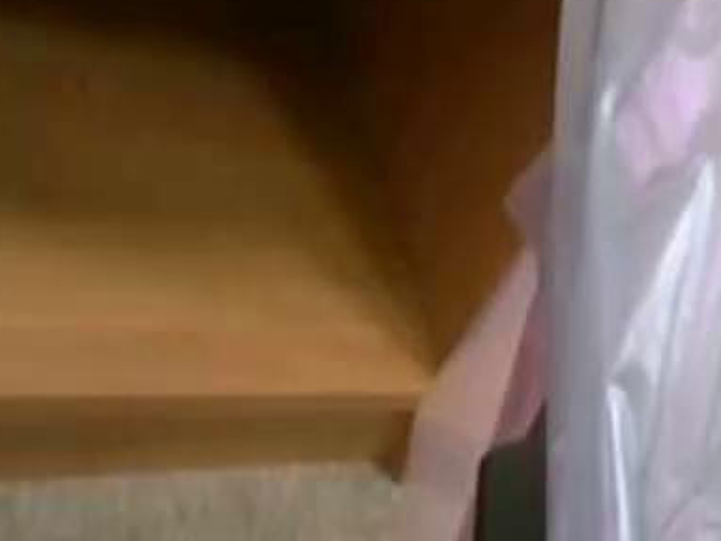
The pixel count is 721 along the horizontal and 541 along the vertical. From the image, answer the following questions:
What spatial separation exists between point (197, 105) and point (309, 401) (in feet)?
0.532

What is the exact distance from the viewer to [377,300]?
55.0 cm

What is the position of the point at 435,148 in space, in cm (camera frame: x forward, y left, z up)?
(55.2, -4.6, 5.3)

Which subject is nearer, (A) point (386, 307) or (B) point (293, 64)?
(A) point (386, 307)

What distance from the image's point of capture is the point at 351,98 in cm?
64.1

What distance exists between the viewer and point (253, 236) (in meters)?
0.540

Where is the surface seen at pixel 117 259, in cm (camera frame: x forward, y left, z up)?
(49.2, 11.9, 0.3)

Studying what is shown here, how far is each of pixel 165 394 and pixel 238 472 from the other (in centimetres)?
8.5

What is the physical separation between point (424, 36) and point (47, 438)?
0.888ft

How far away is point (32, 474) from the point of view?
480 mm

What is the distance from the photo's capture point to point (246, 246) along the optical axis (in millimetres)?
533

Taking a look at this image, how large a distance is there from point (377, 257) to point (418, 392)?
74mm

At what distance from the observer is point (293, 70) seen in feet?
2.087

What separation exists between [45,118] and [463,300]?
0.755 feet

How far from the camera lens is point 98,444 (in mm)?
481

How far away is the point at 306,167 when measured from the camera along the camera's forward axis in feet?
1.934

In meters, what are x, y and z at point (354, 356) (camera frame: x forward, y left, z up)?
(0.521, 0.002, -0.036)

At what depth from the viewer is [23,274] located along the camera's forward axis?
18.30 inches

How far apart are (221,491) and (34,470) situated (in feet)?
0.309
